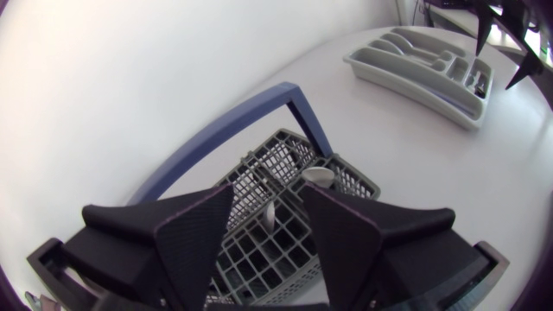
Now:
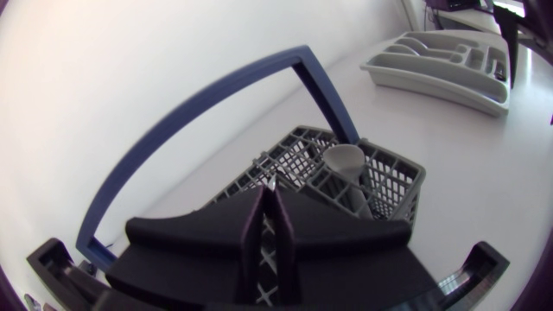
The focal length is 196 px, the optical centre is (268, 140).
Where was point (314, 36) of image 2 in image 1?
[299, 19]
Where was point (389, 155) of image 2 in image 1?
[354, 173]
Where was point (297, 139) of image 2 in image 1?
[280, 142]
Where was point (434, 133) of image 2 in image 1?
[404, 136]
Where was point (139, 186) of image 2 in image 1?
[125, 166]
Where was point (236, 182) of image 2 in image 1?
[227, 178]
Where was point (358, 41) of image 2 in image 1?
[343, 25]
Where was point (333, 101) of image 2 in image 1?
[314, 128]
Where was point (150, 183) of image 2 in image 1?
[136, 163]
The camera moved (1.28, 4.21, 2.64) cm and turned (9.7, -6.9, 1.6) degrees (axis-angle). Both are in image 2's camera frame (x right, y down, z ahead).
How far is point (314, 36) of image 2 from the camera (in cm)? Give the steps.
In image 1: (299, 19)
Lens distortion: too large to triangulate
Estimated depth ≈ 63.7 cm
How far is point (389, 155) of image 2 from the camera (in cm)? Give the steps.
In image 1: (354, 173)
Lens distortion: too large to triangulate
Estimated depth ≈ 11.8 cm
